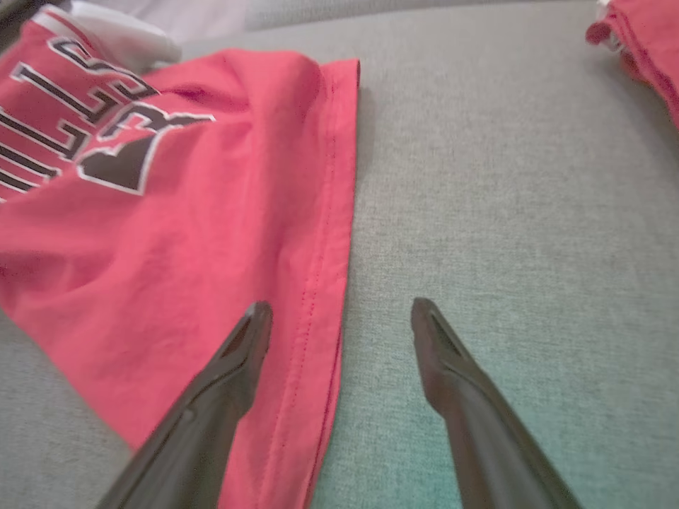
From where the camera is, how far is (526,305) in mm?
142

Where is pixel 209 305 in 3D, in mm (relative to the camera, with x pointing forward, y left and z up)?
(150, 57, -23)

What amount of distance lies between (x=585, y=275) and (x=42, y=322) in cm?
24.7

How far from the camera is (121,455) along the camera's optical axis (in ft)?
0.45

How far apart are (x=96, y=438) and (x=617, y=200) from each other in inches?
10.34

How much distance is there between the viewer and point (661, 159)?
174 millimetres

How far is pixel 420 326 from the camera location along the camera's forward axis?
97mm

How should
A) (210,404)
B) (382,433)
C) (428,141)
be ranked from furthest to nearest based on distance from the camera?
(428,141), (382,433), (210,404)

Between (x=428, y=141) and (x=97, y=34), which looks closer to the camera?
(x=428, y=141)

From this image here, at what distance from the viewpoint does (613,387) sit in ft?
0.40

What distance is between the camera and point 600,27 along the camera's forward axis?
0.21 m

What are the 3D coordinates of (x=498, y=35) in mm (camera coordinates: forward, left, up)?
(268, -118, 162)

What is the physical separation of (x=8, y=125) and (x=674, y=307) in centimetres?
36.8

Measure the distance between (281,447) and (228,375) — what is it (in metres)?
0.06

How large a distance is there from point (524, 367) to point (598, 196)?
0.312ft

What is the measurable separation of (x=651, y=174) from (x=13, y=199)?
327 millimetres

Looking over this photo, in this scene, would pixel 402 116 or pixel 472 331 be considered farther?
pixel 402 116

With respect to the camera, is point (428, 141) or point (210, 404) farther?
point (428, 141)

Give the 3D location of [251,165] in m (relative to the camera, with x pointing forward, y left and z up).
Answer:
(0.169, 0.042, 0.042)

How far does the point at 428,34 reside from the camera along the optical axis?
0.932 ft

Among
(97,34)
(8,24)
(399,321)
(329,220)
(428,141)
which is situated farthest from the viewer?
(8,24)

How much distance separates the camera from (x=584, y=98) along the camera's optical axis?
207 millimetres

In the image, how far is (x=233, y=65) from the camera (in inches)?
8.91
